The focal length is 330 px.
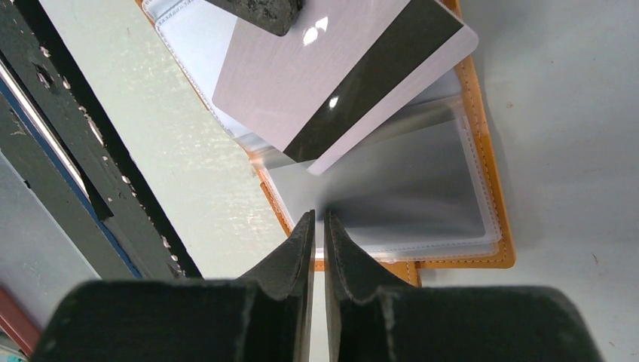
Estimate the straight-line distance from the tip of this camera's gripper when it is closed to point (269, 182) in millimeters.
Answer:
28

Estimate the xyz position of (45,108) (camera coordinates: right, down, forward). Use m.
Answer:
(-0.174, -0.046, 0.202)

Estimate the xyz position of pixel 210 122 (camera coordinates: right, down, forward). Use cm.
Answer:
(-5.5, -2.9, 16.0)

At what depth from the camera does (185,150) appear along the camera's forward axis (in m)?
0.177

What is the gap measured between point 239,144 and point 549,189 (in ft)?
0.407

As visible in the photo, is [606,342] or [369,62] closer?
[369,62]

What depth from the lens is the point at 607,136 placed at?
10.1 cm

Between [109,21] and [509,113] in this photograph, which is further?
[109,21]

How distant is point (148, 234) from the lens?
235 mm

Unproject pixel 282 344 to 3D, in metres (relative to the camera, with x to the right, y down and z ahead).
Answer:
(-0.007, 0.027, 0.054)

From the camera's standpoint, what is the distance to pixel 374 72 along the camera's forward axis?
9.5cm

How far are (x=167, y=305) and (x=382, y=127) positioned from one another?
9.7 cm

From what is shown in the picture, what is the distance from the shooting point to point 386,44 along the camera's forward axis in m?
0.088

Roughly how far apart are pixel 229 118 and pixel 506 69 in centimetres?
10.1

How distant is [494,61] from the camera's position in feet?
0.335

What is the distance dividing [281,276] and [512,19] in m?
0.098

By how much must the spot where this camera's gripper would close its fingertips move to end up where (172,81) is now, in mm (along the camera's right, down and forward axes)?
(-71, -65, 6)

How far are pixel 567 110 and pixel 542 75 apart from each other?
14 mm

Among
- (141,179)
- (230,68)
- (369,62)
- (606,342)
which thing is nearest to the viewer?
(369,62)

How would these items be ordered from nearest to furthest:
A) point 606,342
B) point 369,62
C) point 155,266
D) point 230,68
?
point 369,62 < point 230,68 < point 606,342 < point 155,266

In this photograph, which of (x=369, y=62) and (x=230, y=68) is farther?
(x=230, y=68)

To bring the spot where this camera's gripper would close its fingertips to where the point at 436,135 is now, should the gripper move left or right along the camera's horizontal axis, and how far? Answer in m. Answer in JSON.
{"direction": "right", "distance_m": 0.041}

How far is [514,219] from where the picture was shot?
12.7 cm

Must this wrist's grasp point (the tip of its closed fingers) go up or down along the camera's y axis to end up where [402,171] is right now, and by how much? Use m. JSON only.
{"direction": "up", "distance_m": 0.020}

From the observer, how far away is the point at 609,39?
9.0cm

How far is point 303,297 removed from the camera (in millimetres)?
64

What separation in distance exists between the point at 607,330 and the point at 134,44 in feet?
0.809
